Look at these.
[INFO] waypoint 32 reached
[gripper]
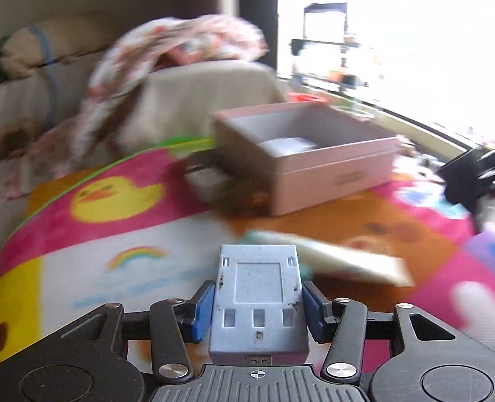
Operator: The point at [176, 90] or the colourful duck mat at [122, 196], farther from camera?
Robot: The point at [176, 90].
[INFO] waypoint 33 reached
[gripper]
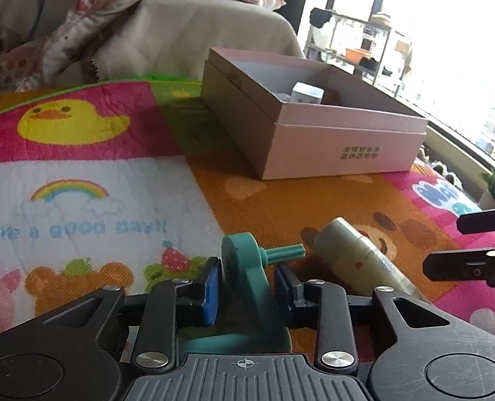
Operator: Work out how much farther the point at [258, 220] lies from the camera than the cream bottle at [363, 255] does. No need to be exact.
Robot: 0.05 metres.
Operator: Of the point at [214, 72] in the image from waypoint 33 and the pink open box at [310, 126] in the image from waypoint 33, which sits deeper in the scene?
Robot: The point at [214, 72] in the image from waypoint 33.
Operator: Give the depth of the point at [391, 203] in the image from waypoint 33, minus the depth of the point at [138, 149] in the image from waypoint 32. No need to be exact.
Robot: -0.19 metres.
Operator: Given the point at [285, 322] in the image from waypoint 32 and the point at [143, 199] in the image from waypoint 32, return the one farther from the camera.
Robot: The point at [143, 199] in the image from waypoint 32.
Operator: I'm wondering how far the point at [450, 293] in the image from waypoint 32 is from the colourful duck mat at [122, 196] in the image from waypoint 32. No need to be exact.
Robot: 0.37 metres.
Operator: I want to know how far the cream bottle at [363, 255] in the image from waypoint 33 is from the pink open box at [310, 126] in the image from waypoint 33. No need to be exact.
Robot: 0.12 metres.
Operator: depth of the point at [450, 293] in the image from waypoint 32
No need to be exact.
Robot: 0.19 metres.
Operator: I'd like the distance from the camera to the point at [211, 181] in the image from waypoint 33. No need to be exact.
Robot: 0.24 metres.
